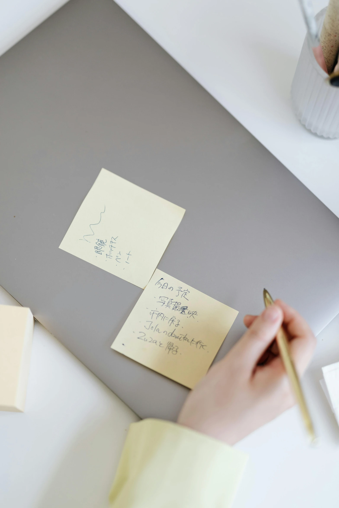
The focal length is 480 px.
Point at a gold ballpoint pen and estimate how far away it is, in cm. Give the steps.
Position in the image: (293, 373)
Opposite edges: (265, 289), (314, 443)
Apparent size = √((314 − 265)² + (443 − 289)²) = 162 px
Actual size ≈ 12.7 cm
Distance from the camera = focal length × actual size ÷ apparent size = 480 × 12.7 ÷ 162 = 37.6 cm
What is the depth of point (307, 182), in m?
0.504
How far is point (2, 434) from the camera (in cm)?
45.9
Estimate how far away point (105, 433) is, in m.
0.462
